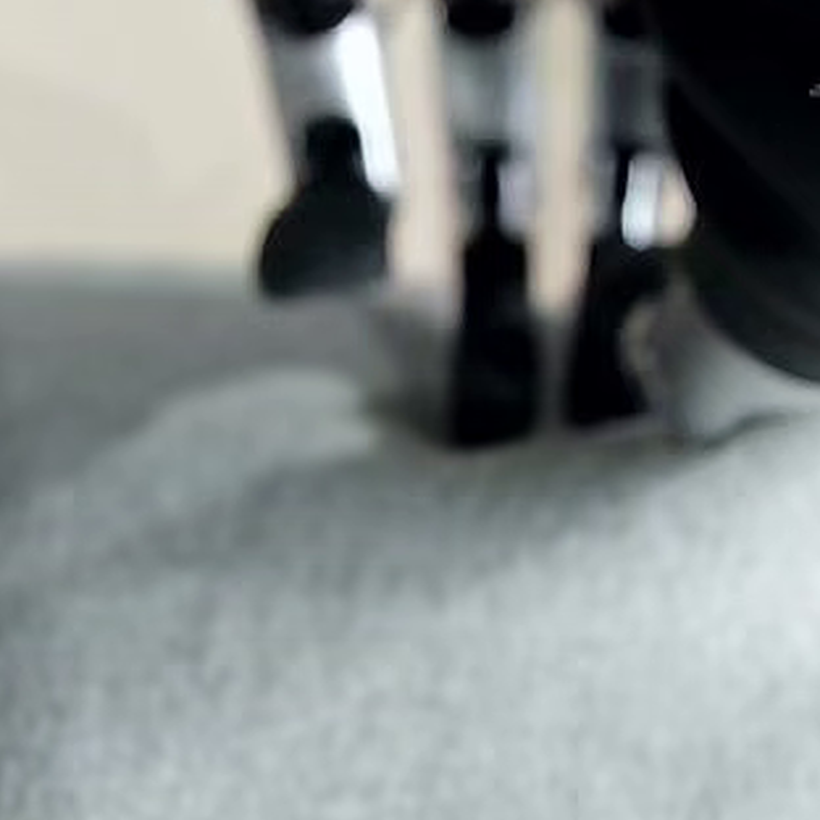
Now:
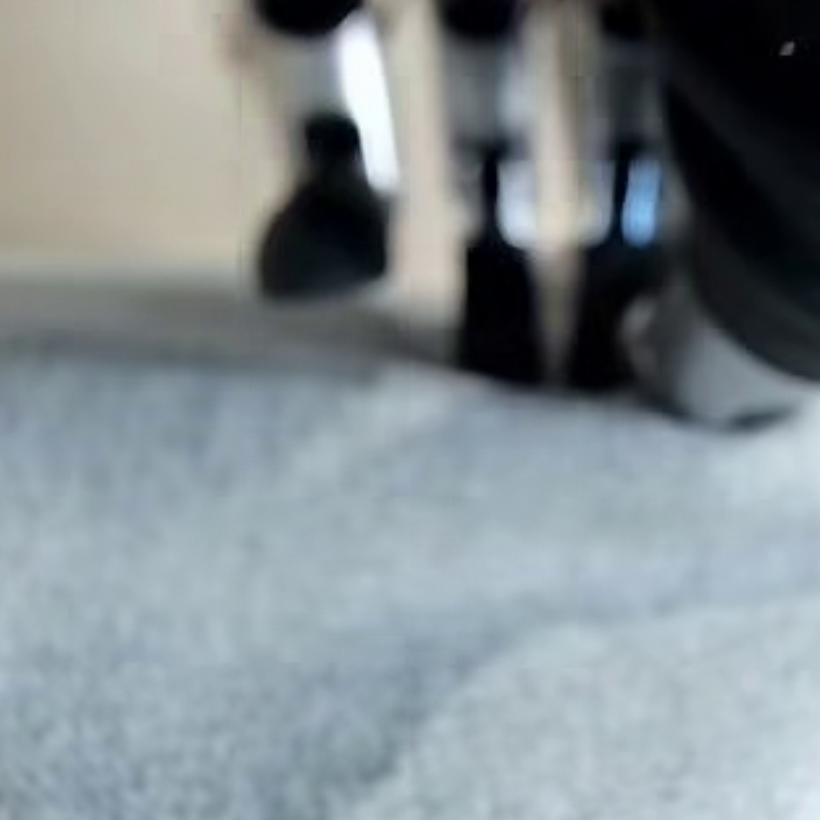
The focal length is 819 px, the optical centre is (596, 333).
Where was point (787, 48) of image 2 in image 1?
on the gripper
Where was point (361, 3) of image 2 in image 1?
on the gripper
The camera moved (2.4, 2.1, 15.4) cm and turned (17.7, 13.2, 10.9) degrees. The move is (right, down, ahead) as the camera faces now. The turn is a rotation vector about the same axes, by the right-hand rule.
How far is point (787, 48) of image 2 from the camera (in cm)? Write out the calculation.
In image 1: it moves with the camera, so can't triangulate
Depth by eye ≈ 6.2 cm
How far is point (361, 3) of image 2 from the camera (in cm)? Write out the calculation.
In image 1: it moves with the camera, so can't triangulate
Depth by eye ≈ 11.0 cm
